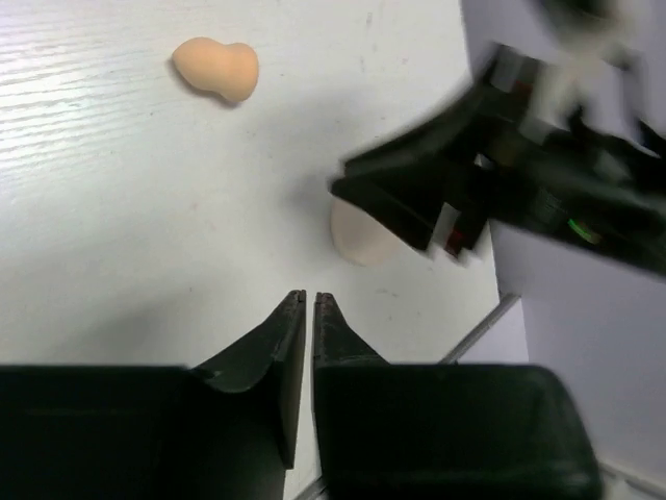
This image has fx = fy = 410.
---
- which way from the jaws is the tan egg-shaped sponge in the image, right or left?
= left
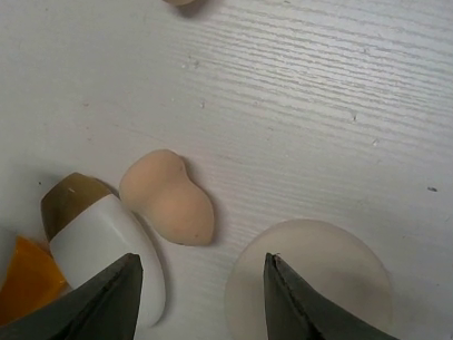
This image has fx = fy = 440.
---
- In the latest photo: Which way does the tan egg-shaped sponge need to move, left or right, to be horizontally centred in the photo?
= right
